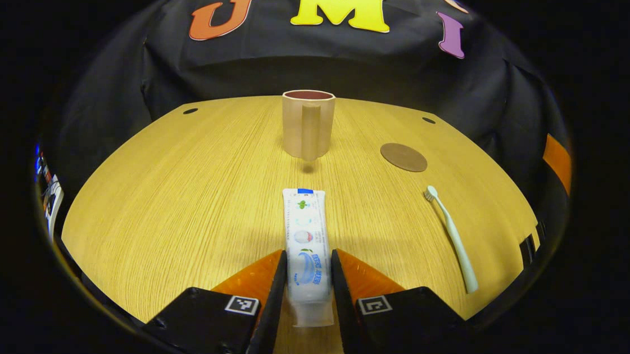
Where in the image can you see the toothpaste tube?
(306,251)

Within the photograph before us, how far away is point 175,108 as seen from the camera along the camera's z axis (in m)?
0.544

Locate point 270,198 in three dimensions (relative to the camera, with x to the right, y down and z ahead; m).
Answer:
(-0.053, 0.029, 0.207)

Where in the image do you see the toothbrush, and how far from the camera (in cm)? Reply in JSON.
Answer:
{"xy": [454, 235], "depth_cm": 16.1}

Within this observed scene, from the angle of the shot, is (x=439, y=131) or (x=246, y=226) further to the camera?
(x=439, y=131)

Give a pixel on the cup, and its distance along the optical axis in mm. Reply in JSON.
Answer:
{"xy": [308, 125], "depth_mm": 216}

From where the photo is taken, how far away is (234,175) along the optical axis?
9.19 inches

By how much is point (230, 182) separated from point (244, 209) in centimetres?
5.6

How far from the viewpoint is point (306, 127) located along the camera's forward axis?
21.8 cm

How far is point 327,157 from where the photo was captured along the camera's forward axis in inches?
11.25

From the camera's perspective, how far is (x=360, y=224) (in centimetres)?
18.7

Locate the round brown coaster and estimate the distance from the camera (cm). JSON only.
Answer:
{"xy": [403, 156], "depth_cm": 31.4}

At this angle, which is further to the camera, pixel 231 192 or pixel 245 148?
pixel 245 148

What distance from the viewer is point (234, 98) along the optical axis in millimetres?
566

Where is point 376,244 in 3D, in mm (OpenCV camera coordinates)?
(64, 79, 167)

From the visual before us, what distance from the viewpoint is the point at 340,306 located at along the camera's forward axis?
6.8cm

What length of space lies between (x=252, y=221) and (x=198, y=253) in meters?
0.073

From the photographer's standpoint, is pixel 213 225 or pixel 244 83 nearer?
pixel 213 225

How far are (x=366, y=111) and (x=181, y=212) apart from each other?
21.08 inches

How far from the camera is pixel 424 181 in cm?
25.8

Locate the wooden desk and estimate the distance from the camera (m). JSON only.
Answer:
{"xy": [178, 200], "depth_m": 0.186}

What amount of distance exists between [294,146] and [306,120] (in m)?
0.068
